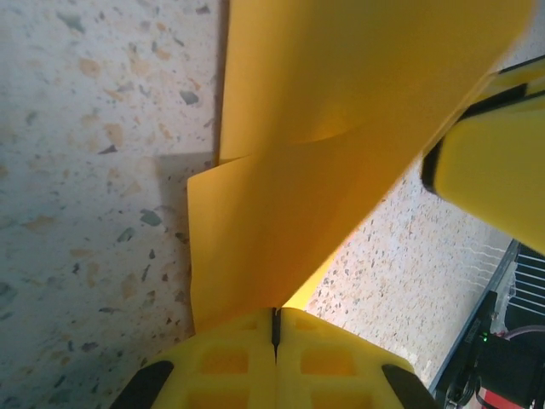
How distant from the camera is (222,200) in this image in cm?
7.9

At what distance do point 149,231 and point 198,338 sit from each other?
0.026 m

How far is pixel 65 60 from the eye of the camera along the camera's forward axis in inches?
2.07

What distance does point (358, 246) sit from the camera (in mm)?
140

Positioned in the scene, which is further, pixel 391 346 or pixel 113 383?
pixel 391 346

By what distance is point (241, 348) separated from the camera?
0.228 feet

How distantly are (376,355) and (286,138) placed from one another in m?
0.054

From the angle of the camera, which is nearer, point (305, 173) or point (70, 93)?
point (70, 93)

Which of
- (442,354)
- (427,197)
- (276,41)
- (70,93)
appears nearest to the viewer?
(70,93)

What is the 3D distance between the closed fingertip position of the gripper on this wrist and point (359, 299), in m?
0.072

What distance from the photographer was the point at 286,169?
87 millimetres

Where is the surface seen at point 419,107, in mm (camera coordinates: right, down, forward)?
(34, -23, 77)

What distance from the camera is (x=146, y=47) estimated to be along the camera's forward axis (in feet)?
0.201

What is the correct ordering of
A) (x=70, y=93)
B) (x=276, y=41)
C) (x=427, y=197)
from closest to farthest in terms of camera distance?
1. (x=70, y=93)
2. (x=276, y=41)
3. (x=427, y=197)

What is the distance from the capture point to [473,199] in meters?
0.061

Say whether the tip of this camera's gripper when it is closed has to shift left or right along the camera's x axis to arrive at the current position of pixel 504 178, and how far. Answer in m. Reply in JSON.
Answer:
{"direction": "right", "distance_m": 0.039}

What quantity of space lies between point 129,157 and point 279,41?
0.141 feet

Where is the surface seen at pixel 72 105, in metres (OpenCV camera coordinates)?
(-0.033, -0.016, 0.055)

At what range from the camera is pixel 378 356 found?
6.5 cm

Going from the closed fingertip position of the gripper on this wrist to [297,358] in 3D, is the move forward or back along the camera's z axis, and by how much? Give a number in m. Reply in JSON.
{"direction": "back", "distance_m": 0.028}

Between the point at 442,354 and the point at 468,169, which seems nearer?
the point at 468,169

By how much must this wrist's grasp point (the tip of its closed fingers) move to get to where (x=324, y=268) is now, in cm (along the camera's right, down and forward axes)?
(1.8, -1.0, 3.0)

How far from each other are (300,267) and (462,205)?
43 mm

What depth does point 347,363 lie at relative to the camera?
0.225 feet

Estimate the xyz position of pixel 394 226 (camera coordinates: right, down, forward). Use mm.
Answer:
(61, 11, 164)

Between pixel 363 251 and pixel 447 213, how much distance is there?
117mm

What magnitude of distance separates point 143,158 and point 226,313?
0.147 feet
